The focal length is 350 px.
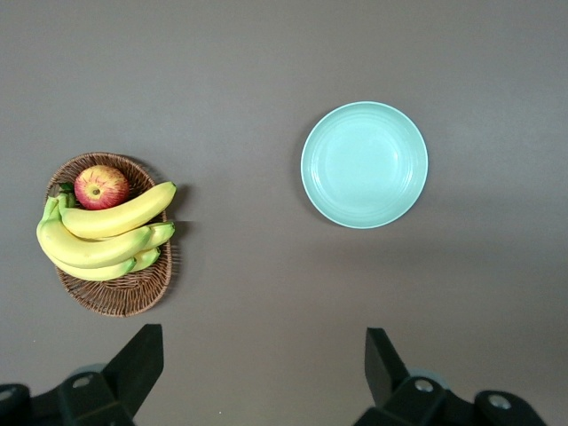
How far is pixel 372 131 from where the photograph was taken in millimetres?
551

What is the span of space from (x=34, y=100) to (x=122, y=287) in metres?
0.346

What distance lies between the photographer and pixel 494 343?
60.5cm

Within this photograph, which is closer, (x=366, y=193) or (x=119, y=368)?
(x=119, y=368)

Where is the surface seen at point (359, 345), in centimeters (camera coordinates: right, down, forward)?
(13.1, 23.1, 61.4)

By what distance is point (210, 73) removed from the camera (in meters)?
0.550

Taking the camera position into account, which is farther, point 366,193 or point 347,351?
point 347,351

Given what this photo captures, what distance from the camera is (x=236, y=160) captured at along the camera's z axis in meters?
0.571

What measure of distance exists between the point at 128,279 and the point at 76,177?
19.0 centimetres

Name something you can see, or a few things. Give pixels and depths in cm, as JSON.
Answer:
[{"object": "brown wicker basket", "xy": [116, 297], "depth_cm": 60.1}, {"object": "pale mint plate", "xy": [364, 163], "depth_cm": 56.0}]

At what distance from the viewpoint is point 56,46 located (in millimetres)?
551

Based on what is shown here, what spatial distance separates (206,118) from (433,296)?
1.610 feet

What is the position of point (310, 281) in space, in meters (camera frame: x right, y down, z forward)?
(0.041, 0.113, 0.599)

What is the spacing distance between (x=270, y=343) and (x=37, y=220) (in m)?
0.464

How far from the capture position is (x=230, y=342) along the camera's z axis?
0.622 metres

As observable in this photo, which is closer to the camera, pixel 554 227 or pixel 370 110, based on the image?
pixel 370 110

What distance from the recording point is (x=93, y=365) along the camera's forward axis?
0.637 m

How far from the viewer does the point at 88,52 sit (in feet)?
1.808
